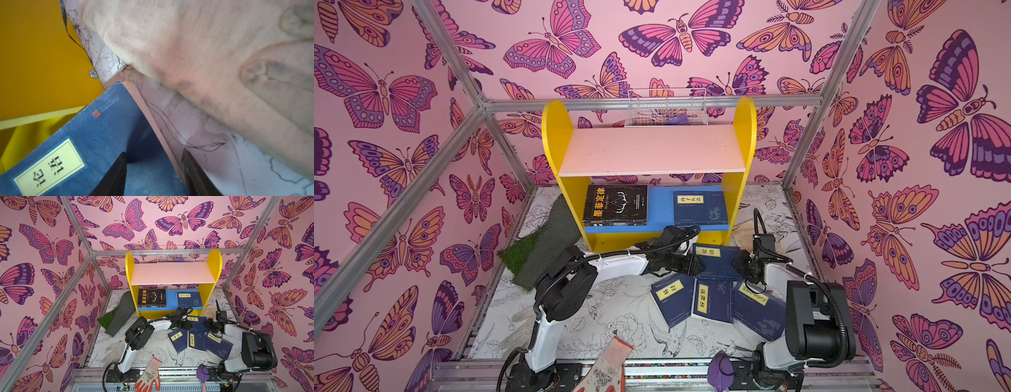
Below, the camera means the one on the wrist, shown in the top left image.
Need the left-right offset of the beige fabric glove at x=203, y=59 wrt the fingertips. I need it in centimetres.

3.6 cm right

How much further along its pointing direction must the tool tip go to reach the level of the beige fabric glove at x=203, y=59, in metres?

roughly 0.017 m

